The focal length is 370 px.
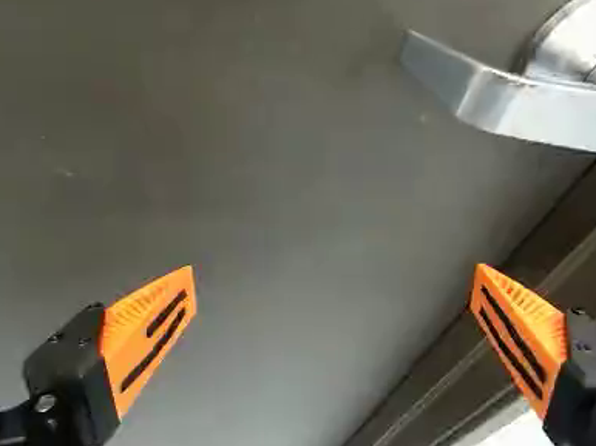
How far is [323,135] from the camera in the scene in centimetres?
20.5

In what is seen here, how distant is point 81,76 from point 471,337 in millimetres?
373

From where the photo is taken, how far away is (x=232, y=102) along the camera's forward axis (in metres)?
0.187

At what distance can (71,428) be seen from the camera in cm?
10.7

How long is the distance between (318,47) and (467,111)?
0.077 metres

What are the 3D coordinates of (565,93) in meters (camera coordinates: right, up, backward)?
(0.099, 0.048, -0.124)

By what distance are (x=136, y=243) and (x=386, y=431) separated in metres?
0.431

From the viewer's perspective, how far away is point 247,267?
28.3 cm

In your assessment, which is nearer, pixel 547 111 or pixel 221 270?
pixel 547 111

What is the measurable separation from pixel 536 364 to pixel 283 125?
0.156 meters

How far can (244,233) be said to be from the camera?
0.842 feet

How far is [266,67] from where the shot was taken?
175mm

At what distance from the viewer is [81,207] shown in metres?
0.228

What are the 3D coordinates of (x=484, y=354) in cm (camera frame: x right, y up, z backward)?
(17.8, -12.6, -34.8)

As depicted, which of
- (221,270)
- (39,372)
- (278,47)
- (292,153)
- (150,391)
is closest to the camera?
(39,372)

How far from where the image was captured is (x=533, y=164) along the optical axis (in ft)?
0.773

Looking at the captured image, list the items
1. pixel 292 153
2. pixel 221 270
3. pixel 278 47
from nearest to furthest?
pixel 278 47
pixel 292 153
pixel 221 270

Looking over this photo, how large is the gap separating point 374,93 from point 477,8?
0.063 m

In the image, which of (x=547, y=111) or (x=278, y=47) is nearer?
(x=547, y=111)

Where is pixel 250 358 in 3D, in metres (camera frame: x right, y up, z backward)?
(-0.046, -0.135, -0.383)

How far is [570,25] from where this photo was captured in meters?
0.163

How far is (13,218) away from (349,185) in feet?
0.666

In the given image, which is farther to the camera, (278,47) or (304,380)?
(304,380)
